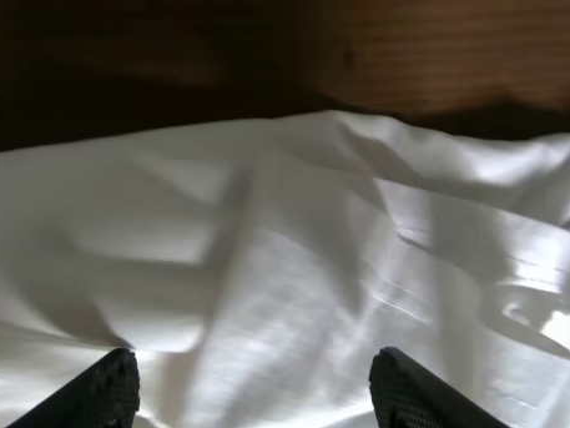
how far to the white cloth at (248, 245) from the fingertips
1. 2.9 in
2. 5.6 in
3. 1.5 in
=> 3
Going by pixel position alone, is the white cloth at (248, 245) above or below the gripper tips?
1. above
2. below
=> 1
